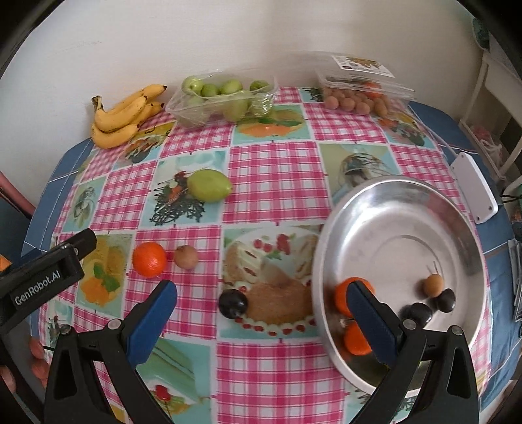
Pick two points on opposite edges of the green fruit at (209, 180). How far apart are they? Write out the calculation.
Physical span ≈ 4.0 cm
Edges: (209, 168), (209, 203)
Span in the image = 203 - 168 = 35 px
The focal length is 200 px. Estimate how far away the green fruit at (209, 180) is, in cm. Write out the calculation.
Depth = focal length * physical span / span in the image = 200 * 4.0 / 35 = 22.9 cm
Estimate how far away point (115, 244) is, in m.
0.230
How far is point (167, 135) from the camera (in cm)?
32.4
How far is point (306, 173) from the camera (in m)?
0.242
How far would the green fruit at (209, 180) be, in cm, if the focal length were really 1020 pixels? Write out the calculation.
Depth = focal length * physical span / span in the image = 1020 * 4.0 / 35 = 116.6 cm
